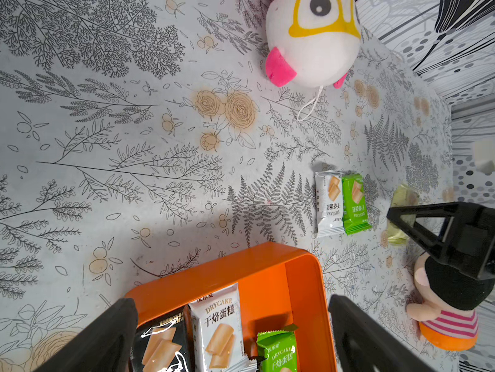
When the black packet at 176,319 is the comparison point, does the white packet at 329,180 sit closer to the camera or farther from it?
farther
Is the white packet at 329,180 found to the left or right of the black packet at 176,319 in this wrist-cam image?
right
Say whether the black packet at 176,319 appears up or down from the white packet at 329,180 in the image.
down
